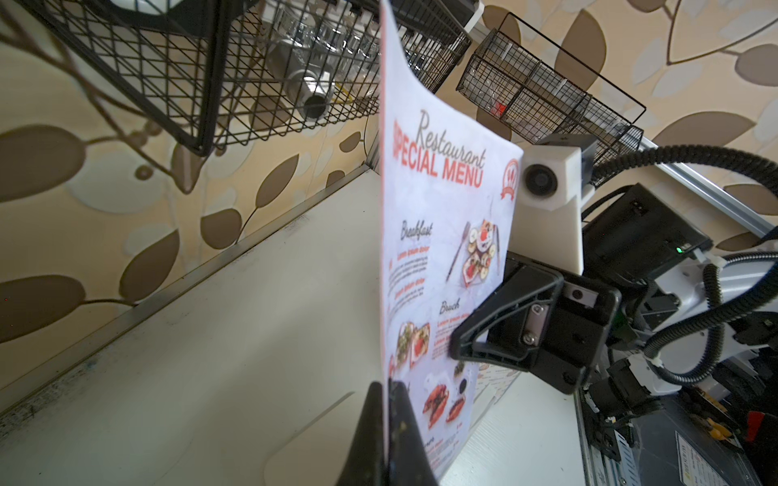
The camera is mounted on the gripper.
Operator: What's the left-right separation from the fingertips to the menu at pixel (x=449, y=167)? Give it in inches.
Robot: Right by 0.9 inches
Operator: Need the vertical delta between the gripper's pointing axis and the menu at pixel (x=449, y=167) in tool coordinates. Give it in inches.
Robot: Up by 2.6 inches
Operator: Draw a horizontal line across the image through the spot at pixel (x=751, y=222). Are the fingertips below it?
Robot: Yes
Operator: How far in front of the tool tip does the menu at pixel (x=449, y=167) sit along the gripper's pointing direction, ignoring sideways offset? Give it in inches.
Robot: 1.5 inches
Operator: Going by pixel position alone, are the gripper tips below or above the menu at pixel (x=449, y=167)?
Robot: Below
